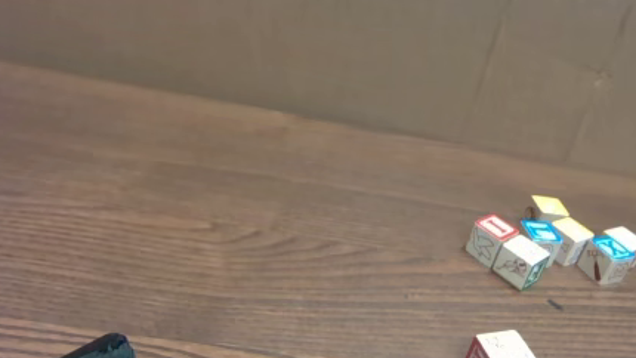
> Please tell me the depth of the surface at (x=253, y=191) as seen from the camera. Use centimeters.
around 44.4 cm
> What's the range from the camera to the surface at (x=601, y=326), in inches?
around 13.5 in
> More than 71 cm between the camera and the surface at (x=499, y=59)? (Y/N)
N
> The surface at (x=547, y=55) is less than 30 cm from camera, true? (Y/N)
N
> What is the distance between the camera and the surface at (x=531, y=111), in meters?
around 0.586 m
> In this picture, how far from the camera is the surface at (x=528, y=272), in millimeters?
around 362 mm
